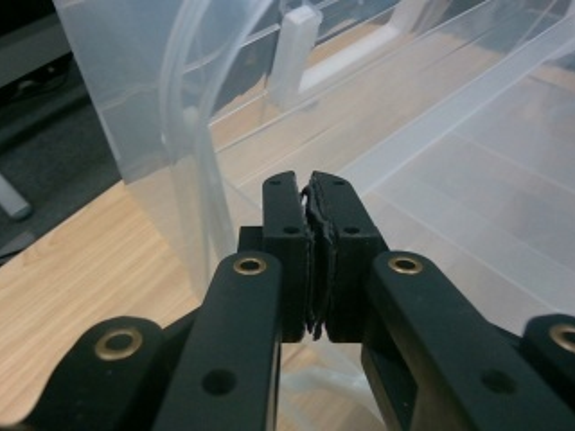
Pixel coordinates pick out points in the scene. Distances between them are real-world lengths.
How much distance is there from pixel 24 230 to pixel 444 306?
153.2 cm

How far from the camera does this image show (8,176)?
1.461 metres

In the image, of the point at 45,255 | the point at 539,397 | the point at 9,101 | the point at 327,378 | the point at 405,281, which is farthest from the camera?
the point at 9,101

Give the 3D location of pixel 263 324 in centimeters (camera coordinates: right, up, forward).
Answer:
(-0.4, -1.7, 6.1)

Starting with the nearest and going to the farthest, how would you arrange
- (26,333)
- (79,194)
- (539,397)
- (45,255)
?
(539,397) → (26,333) → (45,255) → (79,194)

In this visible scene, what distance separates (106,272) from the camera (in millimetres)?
356

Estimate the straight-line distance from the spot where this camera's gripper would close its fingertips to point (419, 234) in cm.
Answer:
25.8

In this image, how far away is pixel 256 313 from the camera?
6.4 centimetres

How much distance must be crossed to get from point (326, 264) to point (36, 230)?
147.2 cm

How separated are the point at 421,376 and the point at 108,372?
0.045 meters

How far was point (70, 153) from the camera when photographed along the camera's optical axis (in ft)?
5.018

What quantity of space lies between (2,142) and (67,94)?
14.82 inches

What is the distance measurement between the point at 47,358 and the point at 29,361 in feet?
0.048

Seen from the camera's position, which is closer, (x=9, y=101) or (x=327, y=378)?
(x=327, y=378)

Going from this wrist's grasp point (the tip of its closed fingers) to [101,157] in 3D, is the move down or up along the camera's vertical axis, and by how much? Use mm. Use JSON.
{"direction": "up", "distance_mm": 232}

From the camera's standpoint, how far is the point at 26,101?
5.901ft

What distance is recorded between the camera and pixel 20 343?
12.38 inches

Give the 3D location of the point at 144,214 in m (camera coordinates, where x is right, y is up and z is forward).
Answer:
(-0.148, 0.001, 0.400)

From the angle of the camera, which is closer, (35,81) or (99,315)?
(99,315)

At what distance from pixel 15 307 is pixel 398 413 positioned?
1.241 feet

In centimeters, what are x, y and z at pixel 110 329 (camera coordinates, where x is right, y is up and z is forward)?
(-2.9, -1.8, 6.2)

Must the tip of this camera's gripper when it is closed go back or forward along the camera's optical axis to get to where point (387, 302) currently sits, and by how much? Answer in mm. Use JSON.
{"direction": "back", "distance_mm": 42}

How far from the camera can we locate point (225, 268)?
0.250 ft

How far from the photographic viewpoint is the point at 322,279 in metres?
0.091

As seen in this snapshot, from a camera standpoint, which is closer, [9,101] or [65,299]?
[65,299]

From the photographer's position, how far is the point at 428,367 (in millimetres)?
55

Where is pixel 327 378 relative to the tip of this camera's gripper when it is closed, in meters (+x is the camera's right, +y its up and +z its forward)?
(0.022, -0.114, 0.168)
